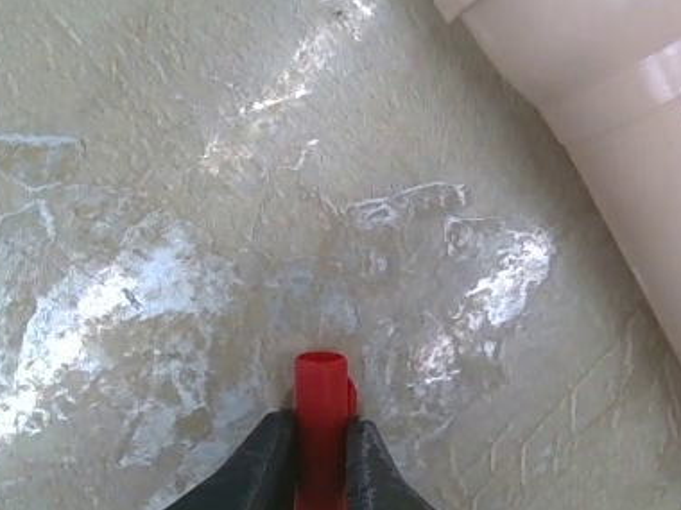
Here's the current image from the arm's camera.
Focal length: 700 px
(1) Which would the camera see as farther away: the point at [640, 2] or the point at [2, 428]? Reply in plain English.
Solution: The point at [2, 428] is the more distant one.
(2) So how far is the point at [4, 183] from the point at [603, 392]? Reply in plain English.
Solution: ~13.5 centimetres
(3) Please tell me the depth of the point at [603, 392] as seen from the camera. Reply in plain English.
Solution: Depth: 15.2 centimetres.
